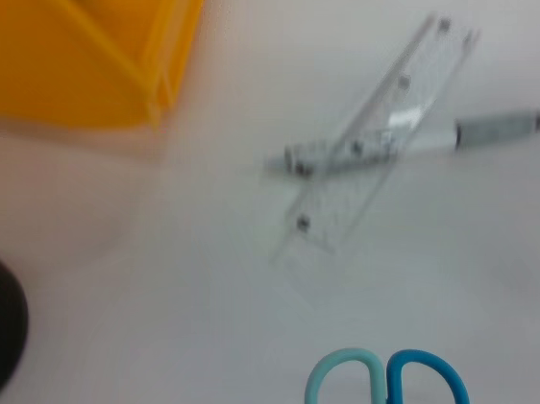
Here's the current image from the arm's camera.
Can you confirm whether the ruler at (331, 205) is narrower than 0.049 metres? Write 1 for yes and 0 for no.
1
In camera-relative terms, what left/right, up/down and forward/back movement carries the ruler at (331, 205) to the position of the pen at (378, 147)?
Right 0.025 metres, up 0.030 metres, forward 0.013 metres.
